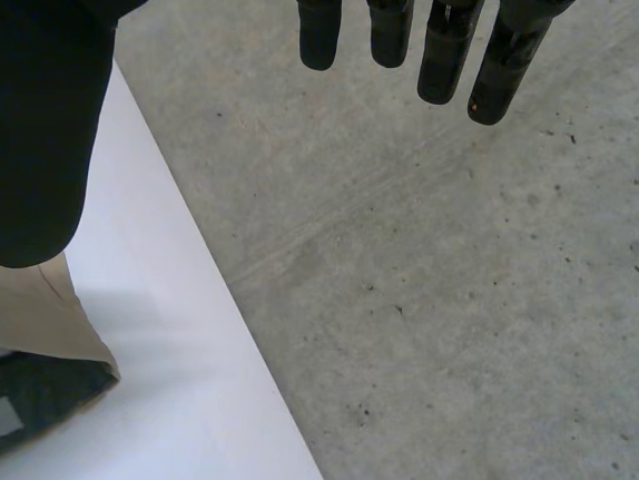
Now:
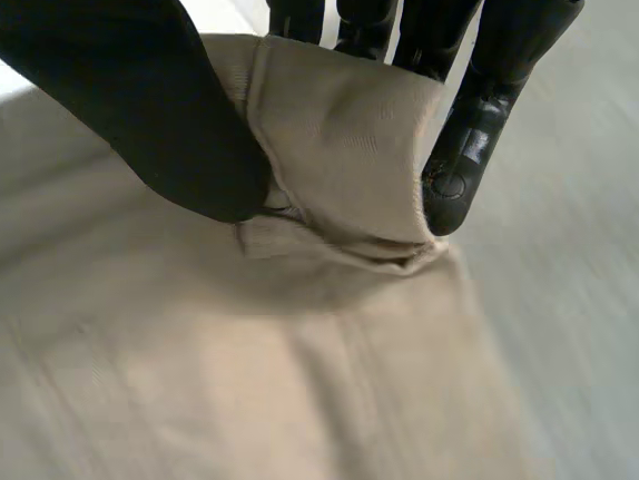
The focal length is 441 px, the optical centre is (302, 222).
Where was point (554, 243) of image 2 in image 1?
[467, 140]
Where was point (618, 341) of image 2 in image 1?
[561, 233]
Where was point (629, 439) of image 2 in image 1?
[597, 339]
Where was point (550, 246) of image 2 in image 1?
[463, 146]
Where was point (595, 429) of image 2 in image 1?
[560, 340]
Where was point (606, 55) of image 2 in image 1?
out of view
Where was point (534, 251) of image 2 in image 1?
[448, 155]
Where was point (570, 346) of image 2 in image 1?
[513, 255]
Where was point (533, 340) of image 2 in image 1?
[472, 259]
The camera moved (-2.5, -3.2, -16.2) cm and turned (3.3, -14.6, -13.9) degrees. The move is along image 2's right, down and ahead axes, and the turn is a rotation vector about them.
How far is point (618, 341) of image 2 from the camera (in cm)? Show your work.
Same point in image 1: (561, 233)
Lens distortion: small
Corrected for the turn = (561, 233) rotated by (-3.3, 14.6, 13.9) degrees = (728, 355)
Disparity in x = 728 − 618 = 110 px
Pixels from centre = 728 − 302 = 426 px
Depth = (focal length × move right − pixels from centre × move ahead) / disparity = (441 × (-2.5) − 426 × (-16.2)) / 110 = (-1102.5 − (-6901.2)) / 110 = 5798.7 / 110 = 52.7 cm
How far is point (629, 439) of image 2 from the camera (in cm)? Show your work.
Same point in image 1: (597, 339)
Lens distortion: small
Corrected for the turn = (597, 339) rotated by (-3.3, 14.6, 13.9) degrees = (753, 501)
Disparity in x = 753 − 629 = 124 px
Pixels from centre = 753 − 302 = 451 px
Depth = (focal length × move right − pixels from centre × move ahead) / disparity = (441 × (-2.5) − 451 × (-16.2)) / 124 = (-1102.5 − (-7306.2)) / 124 = 6203.7 / 124 = 50.0 cm
